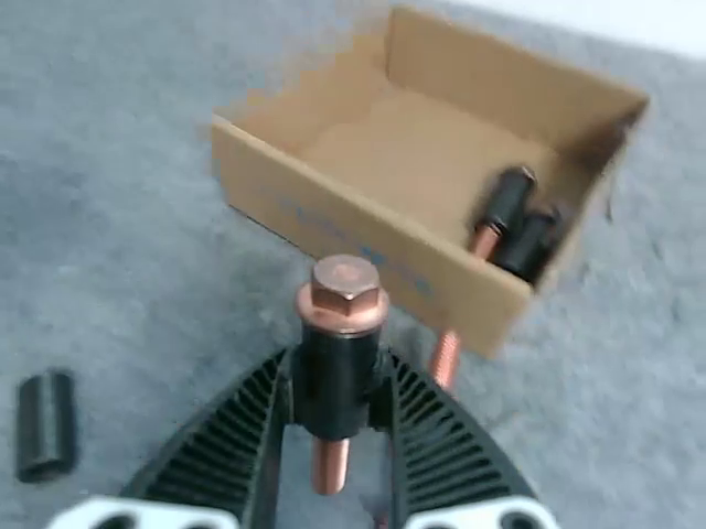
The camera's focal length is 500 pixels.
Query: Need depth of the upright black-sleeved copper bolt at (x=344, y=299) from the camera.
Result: 4.0 in.
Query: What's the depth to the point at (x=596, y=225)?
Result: 10.1 in.
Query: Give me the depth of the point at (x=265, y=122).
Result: 9.7 in.
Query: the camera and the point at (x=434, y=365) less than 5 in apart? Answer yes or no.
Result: No.
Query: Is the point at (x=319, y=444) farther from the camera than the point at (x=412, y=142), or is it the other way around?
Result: The point at (x=412, y=142).
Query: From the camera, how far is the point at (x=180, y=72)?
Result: 13.2 in.
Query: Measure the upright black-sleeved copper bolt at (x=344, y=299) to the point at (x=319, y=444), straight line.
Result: 1.9 in.
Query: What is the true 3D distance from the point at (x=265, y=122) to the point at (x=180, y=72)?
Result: 5.2 in.
